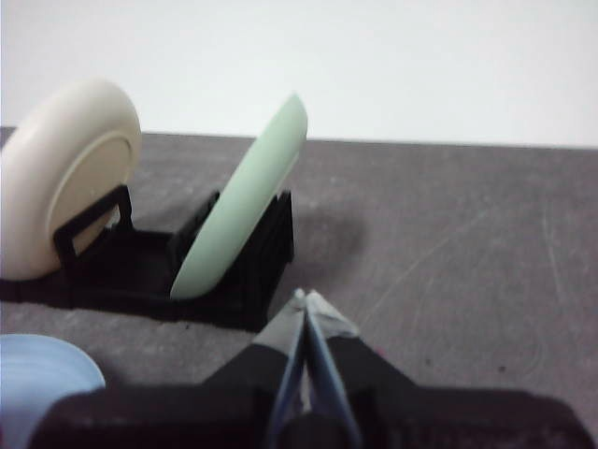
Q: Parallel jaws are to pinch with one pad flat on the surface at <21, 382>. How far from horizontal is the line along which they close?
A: 76°
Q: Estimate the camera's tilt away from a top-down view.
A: 60°
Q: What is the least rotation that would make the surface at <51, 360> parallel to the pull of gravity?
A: 39°
